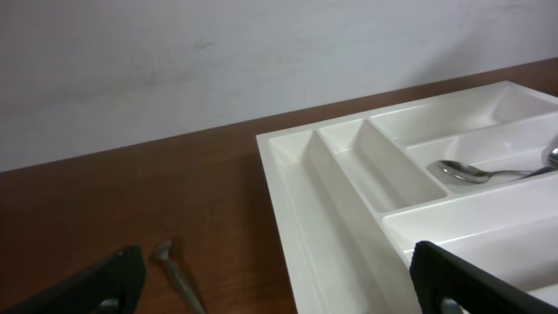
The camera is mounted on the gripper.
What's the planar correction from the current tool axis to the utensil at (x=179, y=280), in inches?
Move the gripper 4.1 in left and 6.6 in down.
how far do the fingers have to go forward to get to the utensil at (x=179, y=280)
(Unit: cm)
About 13.4 cm along the axis.
